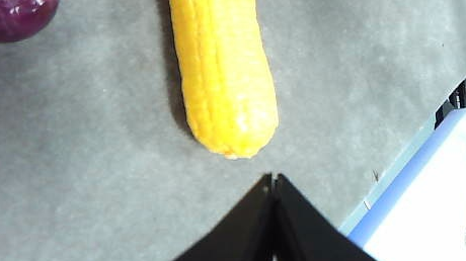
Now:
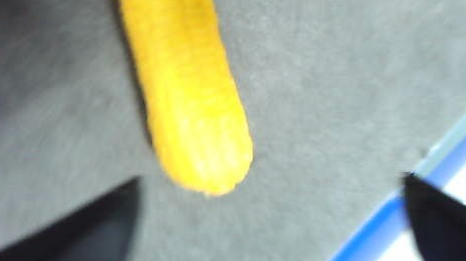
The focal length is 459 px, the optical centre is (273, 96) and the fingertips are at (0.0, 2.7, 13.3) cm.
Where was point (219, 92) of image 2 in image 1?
[257, 57]
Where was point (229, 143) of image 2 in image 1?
[263, 103]
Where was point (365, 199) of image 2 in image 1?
[337, 209]
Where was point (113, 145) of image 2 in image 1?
[143, 104]
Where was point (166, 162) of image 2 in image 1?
[205, 114]
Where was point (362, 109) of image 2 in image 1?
[333, 126]
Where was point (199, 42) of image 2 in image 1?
[243, 13]
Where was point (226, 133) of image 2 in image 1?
[262, 93]
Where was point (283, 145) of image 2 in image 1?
[276, 142]
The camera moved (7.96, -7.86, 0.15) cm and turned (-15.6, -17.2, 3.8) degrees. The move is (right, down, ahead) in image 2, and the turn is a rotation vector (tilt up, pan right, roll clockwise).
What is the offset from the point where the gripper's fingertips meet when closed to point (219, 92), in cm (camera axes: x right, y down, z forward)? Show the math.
Same point in image 1: (257, 57)
Lens distortion: small
Corrected for the turn = (257, 57) rotated by (15.6, 17.2, -3.8) degrees = (395, -84)
Parallax in x = 395 - 219 = 176 px
Pixels from centre = 395 - 273 = 122 px
Depth = (focal length * move right - pixels from centre * move ahead) / parallax = (459 * 7.96 - 122 * 0.15) / 176 = (3653.64 - 18.3) / 176 = 3635.34 / 176 = 20.7 cm
Right of the camera = (x - centre x) * depth / focal length = (219 - 273) * 20.7 / 459 = -2.4 cm
Down from the camera = (y - centre y) * depth / focal length = (92 - 96) * 20.7 / 459 = -0.2 cm
From the fingertips = (right, down, depth) - fingertips = (-2.4, -0.2, 20.7) - (0.0, 2.7, 13.3) = (-2.4, -2.9, 7.4) cm
Between the fingers? no
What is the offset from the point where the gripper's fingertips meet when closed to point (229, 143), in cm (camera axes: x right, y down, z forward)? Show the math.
Same point in image 1: (263, 103)
Lens distortion: small
Corrected for the turn = (263, 103) rotated by (15.6, 17.2, -3.8) degrees = (403, -32)
Parallax in y = -32 - 143 = -175 px
Pixels from centre = -32 - 96 = -128 px
Depth = (focal length * move down - pixels from centre * move ahead) / parallax = (459 * (-7.86) - (-128) * 0.15) / (-175) = (-3607.74 - (-19.2)) / (-175) = -3588.54 / (-175) = 20.5 cm
Right of the camera = (x - centre x) * depth / focal length = (229 - 273) * 20.5 / 459 = -2.0 cm
Down from the camera = (y - centre y) * depth / focal length = (143 - 96) * 20.5 / 459 = 2.1 cm
From the fingertips = (right, down, depth) - fingertips = (-2.0, 2.1, 20.5) - (0.0, 2.7, 13.3) = (-2.0, -0.6, 7.2) cm
Between the fingers? no
